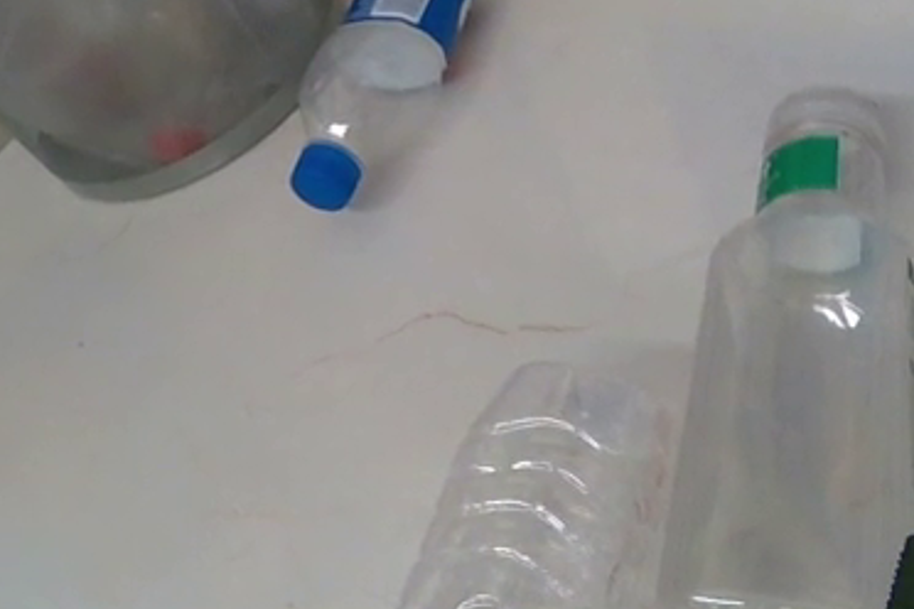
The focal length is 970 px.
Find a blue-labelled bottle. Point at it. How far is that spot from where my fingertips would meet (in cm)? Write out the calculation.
Where the fingertips would meet: at (421, 592), depth ≈ 9.4 cm
Blue-labelled bottle: at (372, 82), depth ≈ 48.6 cm
Ahead = object depth - fingertip depth = 48.6 - 9.4 = 39.2 cm
Right of the fingertips ≈ -1.9 cm
Down from the fingertips ≈ -11.7 cm
Total distance = √(ahead² + right² + down²) = √(39.2² + (-1.9)² + (-11.7)²) = 41.0 cm
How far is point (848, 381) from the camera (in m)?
0.254
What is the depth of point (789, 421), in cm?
25.0
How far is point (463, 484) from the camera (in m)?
0.279
